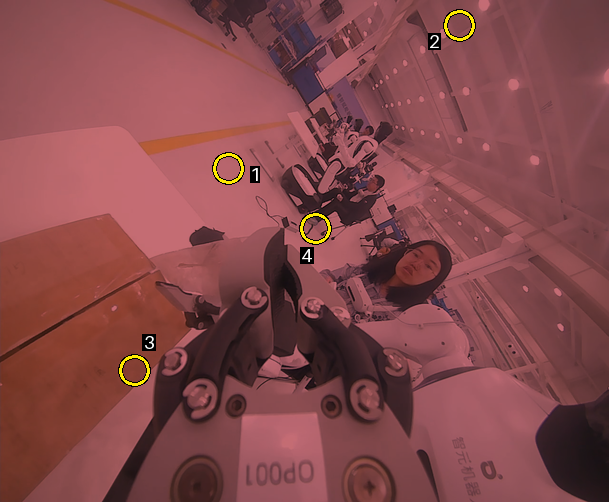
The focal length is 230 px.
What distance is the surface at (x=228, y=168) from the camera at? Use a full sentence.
Looking through the camera, the surface at (x=228, y=168) is about 7.3 feet away.

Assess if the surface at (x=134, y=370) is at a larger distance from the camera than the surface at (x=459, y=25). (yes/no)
no

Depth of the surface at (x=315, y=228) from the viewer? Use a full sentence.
The surface at (x=315, y=228) is at a depth of 11.9 feet.

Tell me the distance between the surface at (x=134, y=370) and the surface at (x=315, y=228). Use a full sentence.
From the surface at (x=134, y=370) to the surface at (x=315, y=228) it is 11.2 feet.

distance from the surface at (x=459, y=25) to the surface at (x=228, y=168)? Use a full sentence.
The segment joining the surface at (x=459, y=25) and the surface at (x=228, y=168) has a length of 19.2 feet.

